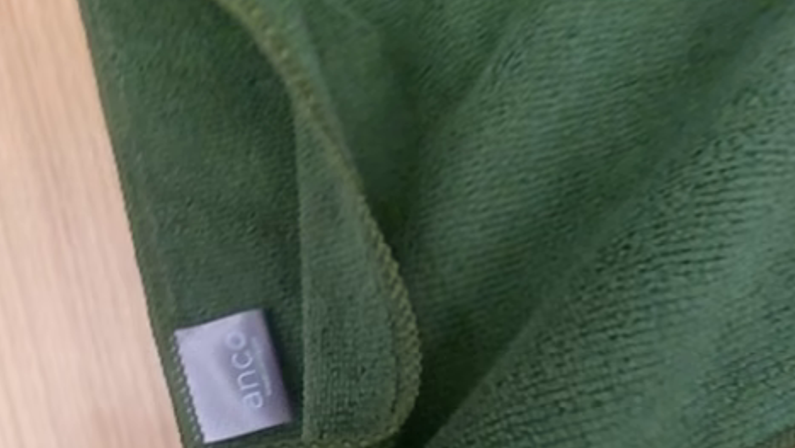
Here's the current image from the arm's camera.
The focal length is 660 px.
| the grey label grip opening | 2.5cm. |
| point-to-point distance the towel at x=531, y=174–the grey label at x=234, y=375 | 10.2cm. |
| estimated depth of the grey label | 18.0cm. |
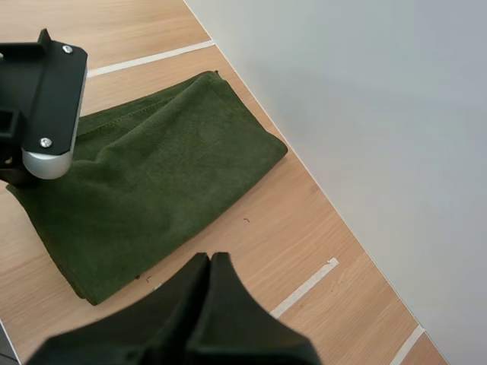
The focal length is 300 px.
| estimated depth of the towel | 39.6cm. |
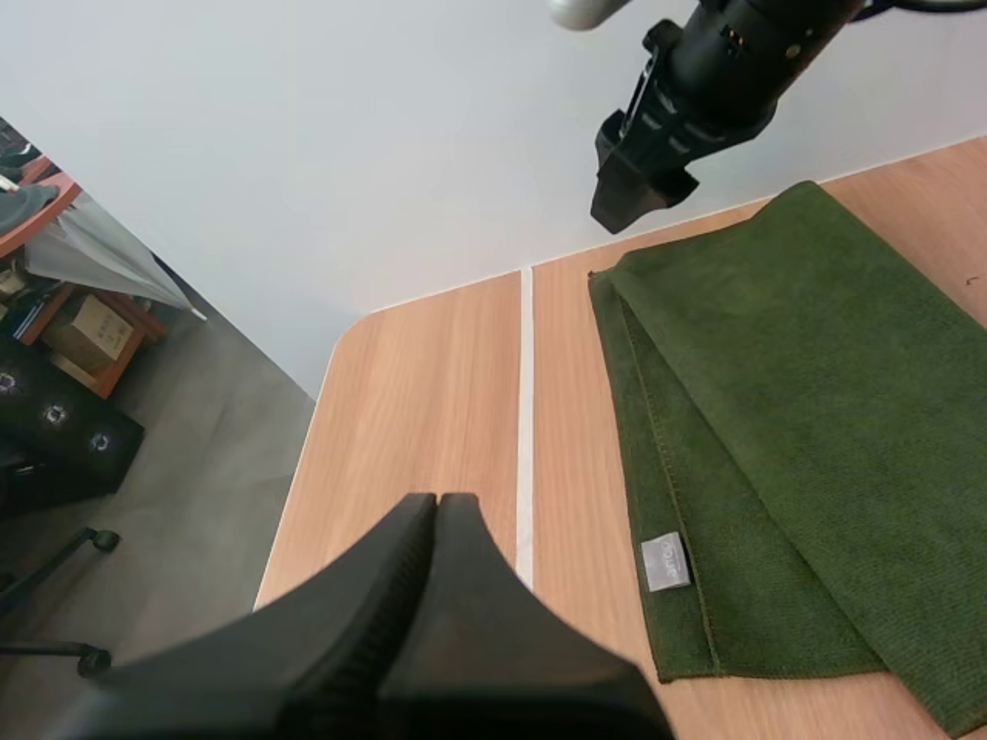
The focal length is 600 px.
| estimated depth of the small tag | 35.0cm. |
